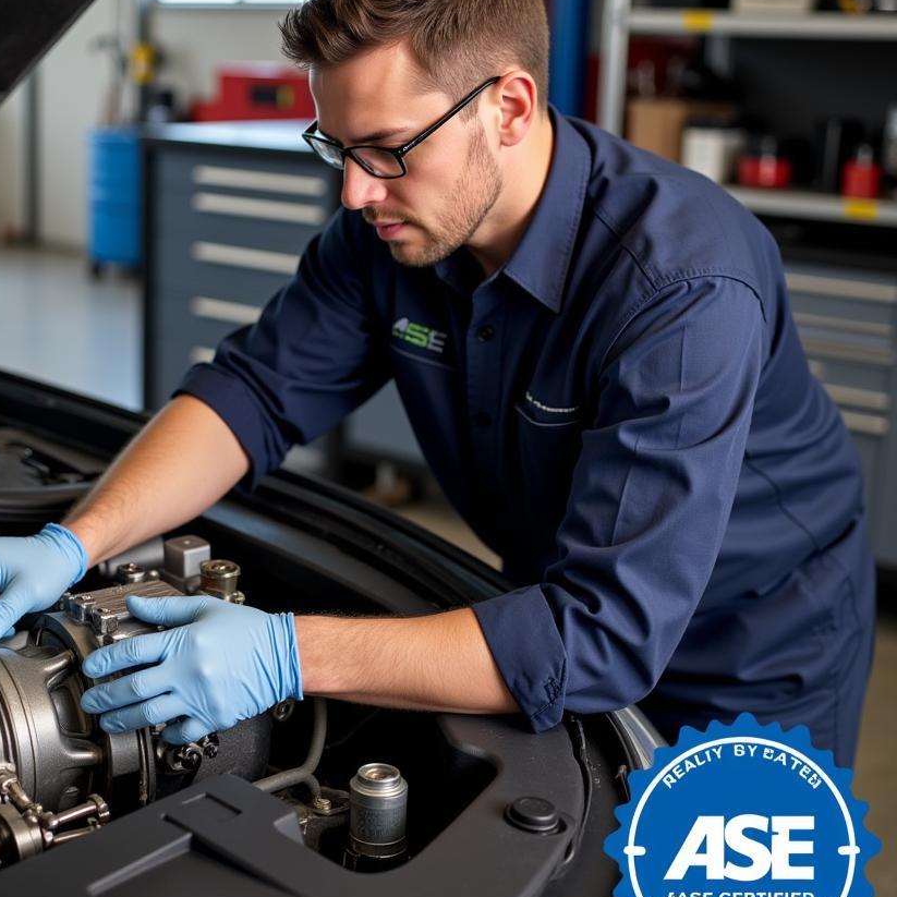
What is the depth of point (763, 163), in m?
3.291
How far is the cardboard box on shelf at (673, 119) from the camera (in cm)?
342.0
